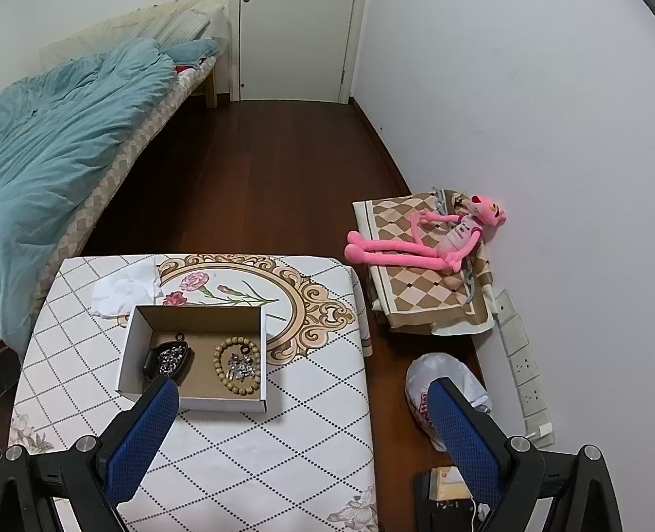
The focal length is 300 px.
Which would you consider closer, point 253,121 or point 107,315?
point 107,315

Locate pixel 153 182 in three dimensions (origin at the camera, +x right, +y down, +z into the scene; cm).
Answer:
(-86.0, -44.1, 129.0)

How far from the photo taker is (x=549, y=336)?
559mm

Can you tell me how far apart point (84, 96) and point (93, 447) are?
151.5 cm

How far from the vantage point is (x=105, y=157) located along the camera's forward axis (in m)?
0.593

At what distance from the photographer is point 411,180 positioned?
134.1 centimetres

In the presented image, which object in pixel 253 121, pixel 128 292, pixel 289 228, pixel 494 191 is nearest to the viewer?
pixel 128 292

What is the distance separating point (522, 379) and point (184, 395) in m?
0.776

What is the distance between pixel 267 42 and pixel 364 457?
93.77 inches

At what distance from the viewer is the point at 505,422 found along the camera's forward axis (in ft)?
2.146

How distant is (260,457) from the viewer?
303 millimetres

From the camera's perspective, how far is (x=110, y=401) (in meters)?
0.303

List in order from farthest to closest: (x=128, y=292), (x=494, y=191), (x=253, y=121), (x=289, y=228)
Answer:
(x=253, y=121)
(x=289, y=228)
(x=494, y=191)
(x=128, y=292)

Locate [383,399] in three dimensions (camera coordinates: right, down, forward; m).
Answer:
(0.169, 0.384, 0.803)

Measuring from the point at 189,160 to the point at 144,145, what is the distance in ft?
2.206

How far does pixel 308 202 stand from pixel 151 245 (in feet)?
2.281

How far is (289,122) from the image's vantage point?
6.110 feet

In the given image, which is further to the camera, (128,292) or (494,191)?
(494,191)

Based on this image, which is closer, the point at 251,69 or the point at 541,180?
the point at 541,180

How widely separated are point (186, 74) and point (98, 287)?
1.328 m

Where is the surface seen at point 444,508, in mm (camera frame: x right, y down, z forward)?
(345, 648, 575)

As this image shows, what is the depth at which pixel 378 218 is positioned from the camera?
0.953 m

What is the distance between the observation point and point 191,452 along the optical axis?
0.290m
